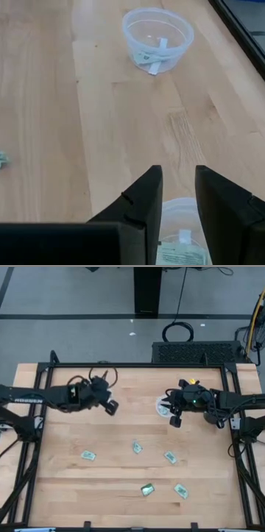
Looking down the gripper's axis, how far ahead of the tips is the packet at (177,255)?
0.07 m
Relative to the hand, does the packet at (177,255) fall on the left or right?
right
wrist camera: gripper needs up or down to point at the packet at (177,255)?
down
